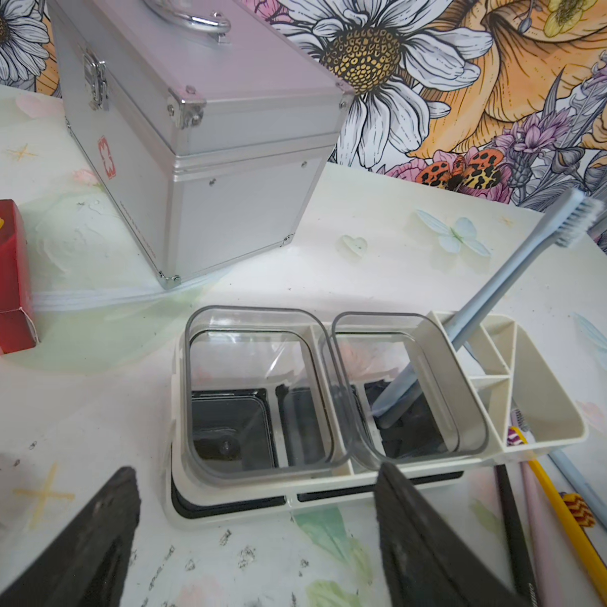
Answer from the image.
[request] How far is the toothbrush at (565, 224) in front of your fingers, counting only the gripper's forward direction? A rough figure will do.
[reply] ~4 in
[request] How far apart sideways are the gripper tips and the toothbrush at (565, 224), and in what direction? A rough figure will do.
[reply] 6 in right
